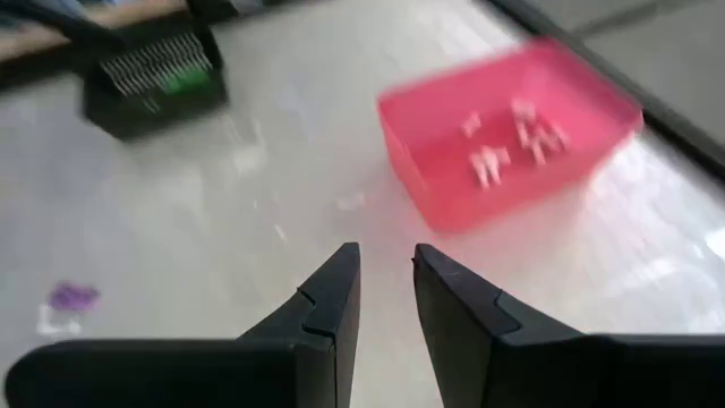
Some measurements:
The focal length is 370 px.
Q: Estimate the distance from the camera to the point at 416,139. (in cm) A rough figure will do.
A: approx. 38 centimeters
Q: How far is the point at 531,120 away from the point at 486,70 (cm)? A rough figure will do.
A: approx. 7 centimeters
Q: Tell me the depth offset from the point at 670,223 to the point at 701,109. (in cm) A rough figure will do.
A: approx. 89 centimeters
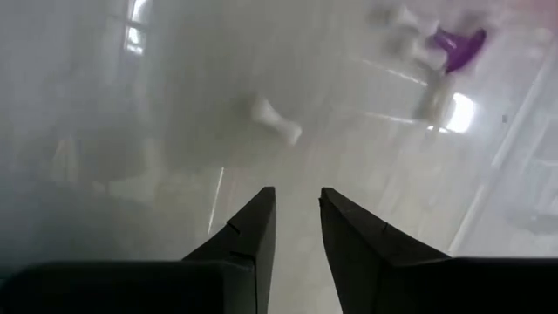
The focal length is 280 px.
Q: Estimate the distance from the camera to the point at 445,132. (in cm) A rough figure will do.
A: approx. 16 centimeters
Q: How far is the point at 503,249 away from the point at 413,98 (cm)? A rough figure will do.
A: approx. 15 centimeters
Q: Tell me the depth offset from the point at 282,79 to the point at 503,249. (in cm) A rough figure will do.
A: approx. 9 centimeters
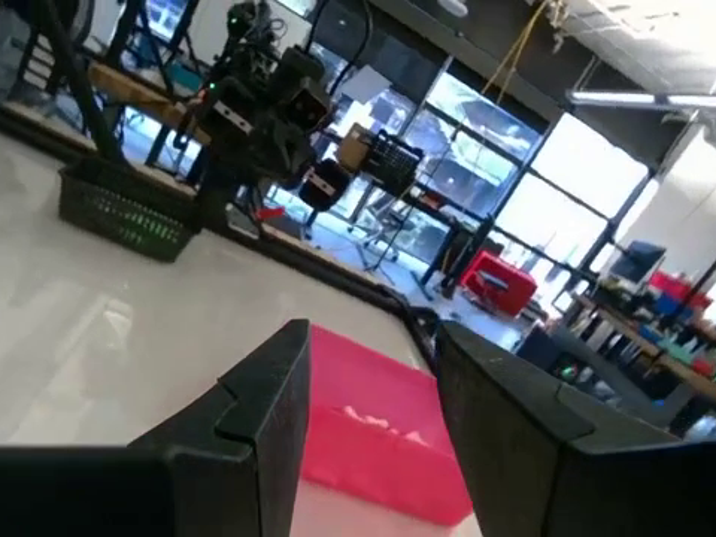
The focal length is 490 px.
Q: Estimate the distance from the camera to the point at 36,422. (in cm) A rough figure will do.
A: approx. 27 centimeters
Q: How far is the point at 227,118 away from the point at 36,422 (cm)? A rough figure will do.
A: approx. 35 centimeters
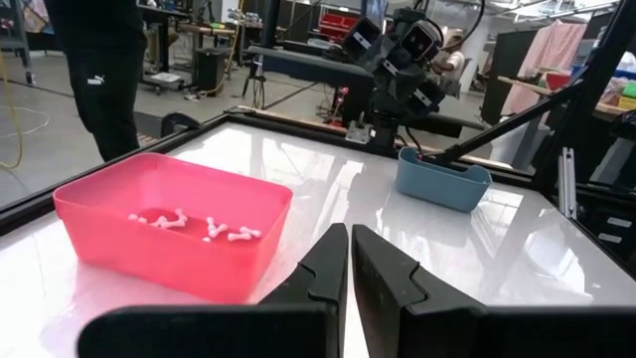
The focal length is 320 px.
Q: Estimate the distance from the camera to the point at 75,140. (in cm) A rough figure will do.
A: approx. 244 centimeters
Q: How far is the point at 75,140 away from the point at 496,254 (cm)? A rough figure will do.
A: approx. 295 centimeters
